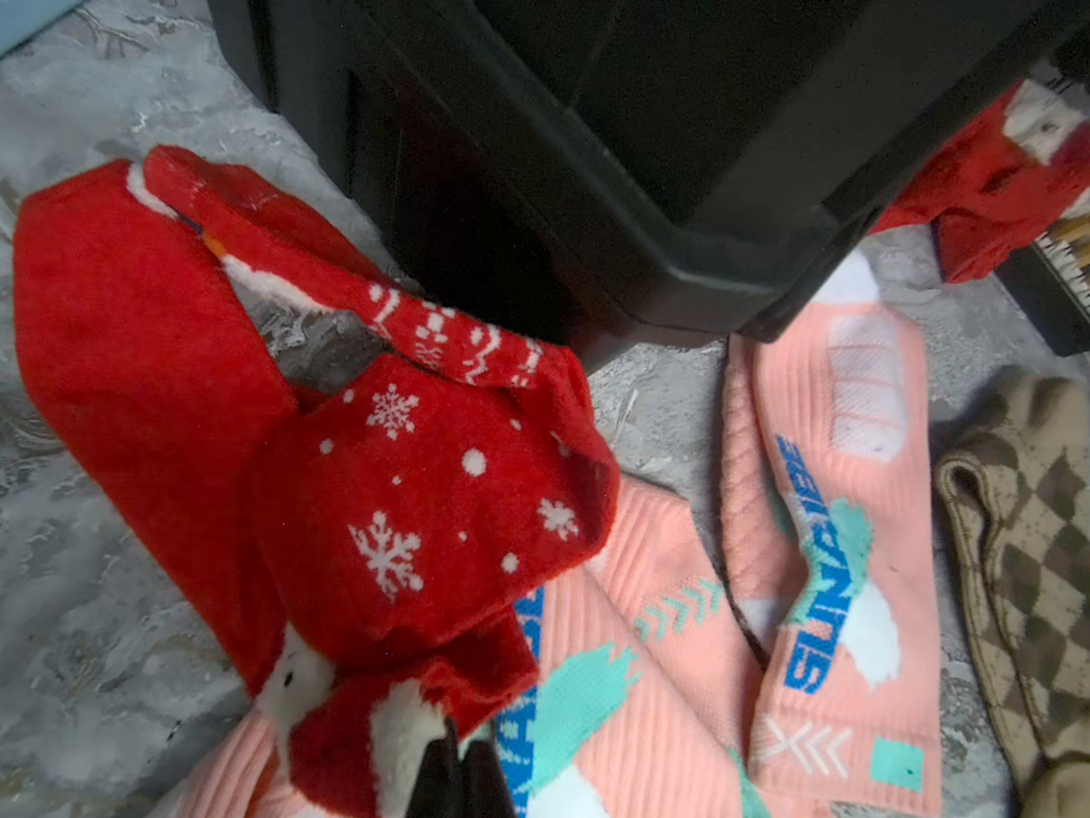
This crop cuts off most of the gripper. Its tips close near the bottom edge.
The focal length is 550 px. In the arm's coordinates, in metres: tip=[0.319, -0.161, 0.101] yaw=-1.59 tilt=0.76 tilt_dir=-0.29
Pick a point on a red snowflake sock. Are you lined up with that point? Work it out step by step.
Red snowflake sock: pixel (364, 520)
Where the gripper would land if it went straight down: (397, 699)
Gap right in the image ≈ -0.016 m
Gap up in the image ≈ 0.048 m
Image right, in the arm's axes = (cos(yaw), sin(yaw)) = (cos(-1.59), sin(-1.59)) = (-0.019, -1.000)
Image up, in the arm's axes = (-sin(yaw), cos(yaw)) = (1.000, -0.019)
Move = gap right · image right + gap up · image up = -0.016 · (-0.019, -1.000) + 0.048 · (1.000, -0.019) = (0.048, 0.015) m
Goal = tip + move = (0.319, -0.161) + (0.048, 0.015) = (0.367, -0.146) m
Length of the move = √(0.048² + 0.015²) = 0.050 m
Lined up (within 0.02 m)? 0.050 ≥ 0.02, so no
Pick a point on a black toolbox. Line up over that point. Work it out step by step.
Black toolbox: pixel (622, 167)
Where the gripper would land if it went straight down: (397, 699)
Gap right in the image ≈ 0.024 m
Gap up in the image ≈ 0.100 m
Image right, in the arm's axes = (cos(yaw), sin(yaw)) = (cos(-1.59), sin(-1.59)) = (-0.019, -1.000)
Image up, in the arm's axes = (-sin(yaw), cos(yaw)) = (1.000, -0.019)
Move = gap right · image right + gap up · image up = 0.024 · (-0.019, -1.000) + 0.100 · (1.000, -0.019) = (0.100, -0.026) m
Goal = tip + move = (0.319, -0.161) + (0.100, -0.026) = (0.419, -0.187) m
Length of the move = √(0.100² + (-0.026)²) = 0.103 m
Lined up before moving (within 0.02 m)? 0.103 ≥ 0.02, so no
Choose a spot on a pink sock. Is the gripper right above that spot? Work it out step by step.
Pink sock: pixel (847, 708)
Where the gripper would land if it went straight down: (397, 699)
Gap right in the image ≈ 0.157 m
Gap up in the image ≈ -0.006 m
Image right, in the arm's axes = (cos(yaw), sin(yaw)) = (cos(-1.59), sin(-1.59)) = (-0.019, -1.000)
Image up, in the arm's axes = (-sin(yaw), cos(yaw)) = (1.000, -0.019)
Move = gap right · image right + gap up · image up = 0.157 · (-0.019, -1.000) + (-0.006) · (1.000, -0.019) = (-0.009, -0.157) m
Goal = tip + move = (0.319, -0.161) + (-0.009, -0.157) = (0.310, -0.318) m
Length of the move = √((-0.009)² + (-0.157)²) = 0.157 m
Lined up (within 0.02 m)? 0.157 ≥ 0.02, so no
